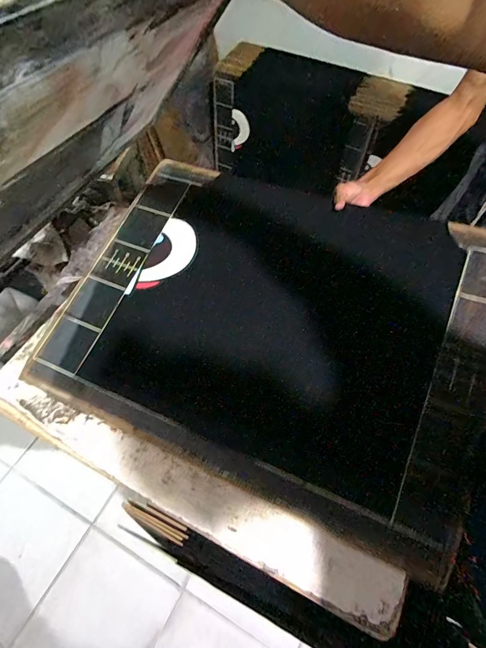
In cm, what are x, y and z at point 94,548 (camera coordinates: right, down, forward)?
(-52.7, 80.1, 112.1)

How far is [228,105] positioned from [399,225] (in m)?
1.47

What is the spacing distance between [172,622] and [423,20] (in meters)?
1.45

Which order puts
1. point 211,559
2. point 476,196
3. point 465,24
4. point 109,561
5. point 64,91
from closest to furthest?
point 465,24 → point 64,91 → point 211,559 → point 476,196 → point 109,561

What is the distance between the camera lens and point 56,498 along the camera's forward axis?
47.85 inches

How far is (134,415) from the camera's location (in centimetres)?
59.1

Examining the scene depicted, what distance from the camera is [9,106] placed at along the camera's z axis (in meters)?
0.29

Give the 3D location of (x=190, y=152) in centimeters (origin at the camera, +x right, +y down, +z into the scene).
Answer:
(-29.4, -94.6, 195.3)

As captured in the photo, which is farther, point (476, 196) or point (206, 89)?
point (206, 89)

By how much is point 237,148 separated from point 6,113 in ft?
5.86

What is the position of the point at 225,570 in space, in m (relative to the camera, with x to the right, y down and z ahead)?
(-0.035, 0.490, 0.619)

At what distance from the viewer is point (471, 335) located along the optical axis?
1.837ft

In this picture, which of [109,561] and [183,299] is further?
[109,561]

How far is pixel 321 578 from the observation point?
1.535 ft

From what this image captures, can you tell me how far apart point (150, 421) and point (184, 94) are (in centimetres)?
175.3

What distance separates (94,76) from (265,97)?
5.130ft

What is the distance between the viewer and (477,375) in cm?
54.4

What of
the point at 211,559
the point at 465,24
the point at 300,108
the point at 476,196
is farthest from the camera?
the point at 300,108

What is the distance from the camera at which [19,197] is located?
0.80 meters

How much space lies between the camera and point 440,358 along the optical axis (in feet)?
1.87

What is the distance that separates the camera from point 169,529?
65.1 centimetres

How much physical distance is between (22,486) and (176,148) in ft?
5.89

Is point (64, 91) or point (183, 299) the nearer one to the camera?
point (64, 91)
